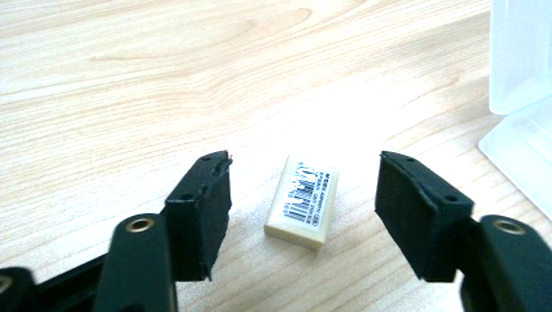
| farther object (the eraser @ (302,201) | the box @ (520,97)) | The box. |
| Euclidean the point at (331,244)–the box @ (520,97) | 11.2 centimeters. |
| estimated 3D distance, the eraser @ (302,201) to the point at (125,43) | 14.2 centimeters. |
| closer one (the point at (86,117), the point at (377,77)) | The point at (86,117). |
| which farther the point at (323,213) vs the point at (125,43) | The point at (125,43). |
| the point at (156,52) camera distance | 16.4 centimeters. |
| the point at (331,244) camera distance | 11.3 centimeters. |
